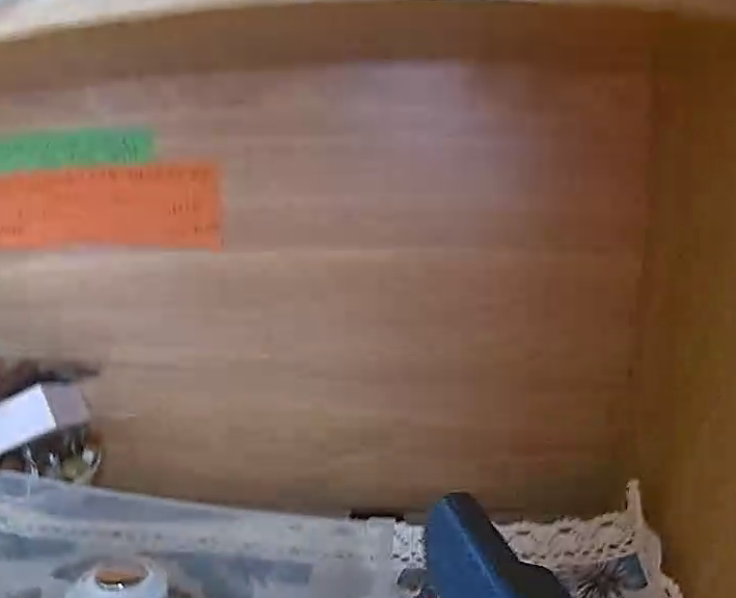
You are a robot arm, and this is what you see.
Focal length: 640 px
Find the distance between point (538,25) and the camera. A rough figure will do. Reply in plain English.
About 27 cm.
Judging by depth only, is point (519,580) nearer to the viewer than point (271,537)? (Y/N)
Y
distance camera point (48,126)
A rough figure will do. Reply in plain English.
Estimated at 42 cm.
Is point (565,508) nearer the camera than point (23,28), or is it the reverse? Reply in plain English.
That would be point (23,28).
